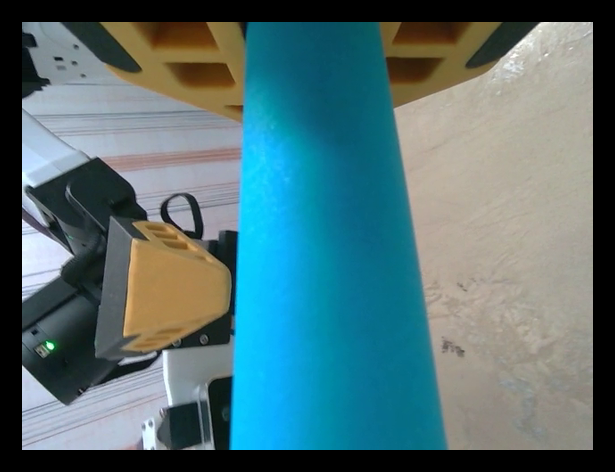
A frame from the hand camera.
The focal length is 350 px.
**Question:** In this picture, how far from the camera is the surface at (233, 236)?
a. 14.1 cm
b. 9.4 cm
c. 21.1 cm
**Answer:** c.

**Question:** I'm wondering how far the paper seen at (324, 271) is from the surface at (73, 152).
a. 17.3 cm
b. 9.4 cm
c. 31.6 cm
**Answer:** c.

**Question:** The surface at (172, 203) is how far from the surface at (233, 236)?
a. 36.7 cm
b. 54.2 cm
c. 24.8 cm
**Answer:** b.

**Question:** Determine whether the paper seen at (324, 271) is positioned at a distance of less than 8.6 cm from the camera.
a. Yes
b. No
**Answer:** a.

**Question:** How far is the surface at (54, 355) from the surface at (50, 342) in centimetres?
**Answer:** 0.8 cm

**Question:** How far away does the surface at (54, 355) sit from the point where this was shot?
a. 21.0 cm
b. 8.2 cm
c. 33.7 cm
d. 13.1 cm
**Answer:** a.

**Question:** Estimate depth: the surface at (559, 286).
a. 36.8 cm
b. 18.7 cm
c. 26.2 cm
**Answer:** c.

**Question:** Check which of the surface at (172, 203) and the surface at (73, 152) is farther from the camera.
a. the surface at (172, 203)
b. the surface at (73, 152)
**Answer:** a.

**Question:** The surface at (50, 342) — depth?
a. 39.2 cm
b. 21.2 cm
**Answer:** b.

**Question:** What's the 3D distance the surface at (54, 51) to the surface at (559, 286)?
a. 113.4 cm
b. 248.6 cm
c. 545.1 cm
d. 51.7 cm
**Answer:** d.

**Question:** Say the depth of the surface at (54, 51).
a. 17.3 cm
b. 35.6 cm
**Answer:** b.

